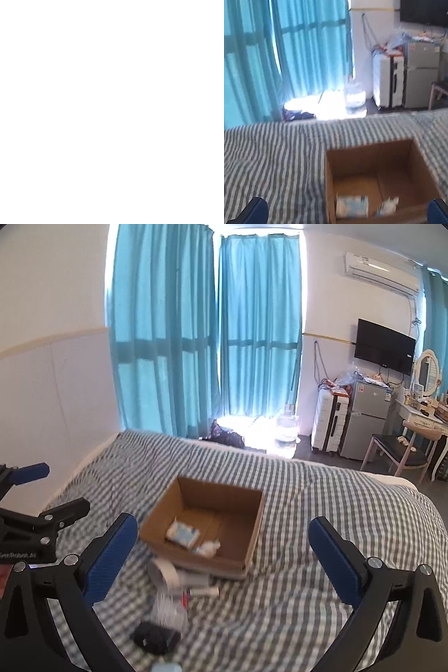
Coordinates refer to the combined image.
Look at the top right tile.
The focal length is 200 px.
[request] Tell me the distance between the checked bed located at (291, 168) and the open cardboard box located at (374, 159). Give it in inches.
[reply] 9.5 inches.
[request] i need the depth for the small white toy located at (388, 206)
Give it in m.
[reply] 0.365 metres.
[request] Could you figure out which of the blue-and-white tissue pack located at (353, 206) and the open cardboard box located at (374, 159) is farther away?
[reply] The open cardboard box.
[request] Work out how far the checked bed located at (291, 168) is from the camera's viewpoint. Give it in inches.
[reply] 21.3 inches.
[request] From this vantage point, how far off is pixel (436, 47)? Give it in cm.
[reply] 189.5 centimetres.
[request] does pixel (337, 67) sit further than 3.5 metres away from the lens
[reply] No.
